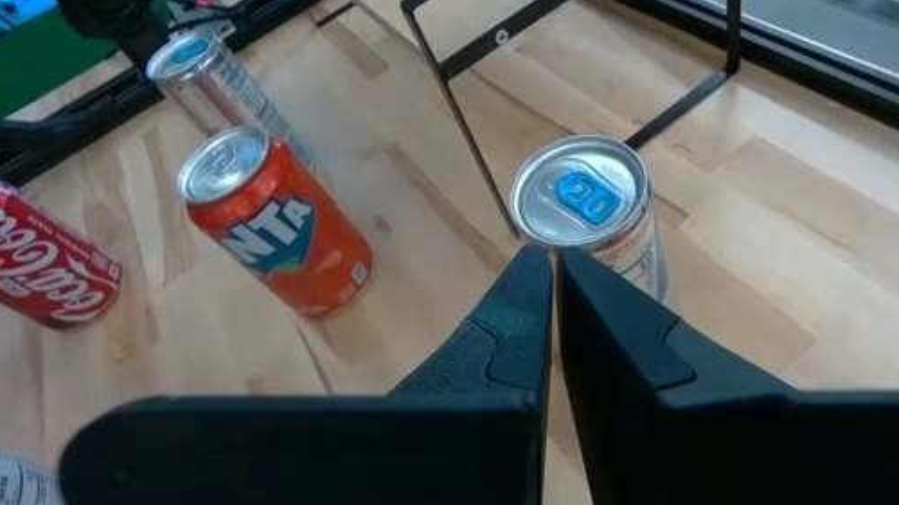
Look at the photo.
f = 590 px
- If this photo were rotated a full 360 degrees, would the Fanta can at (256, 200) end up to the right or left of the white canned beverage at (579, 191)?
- left
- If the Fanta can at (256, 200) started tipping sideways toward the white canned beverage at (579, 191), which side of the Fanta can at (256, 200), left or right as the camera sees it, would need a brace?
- right
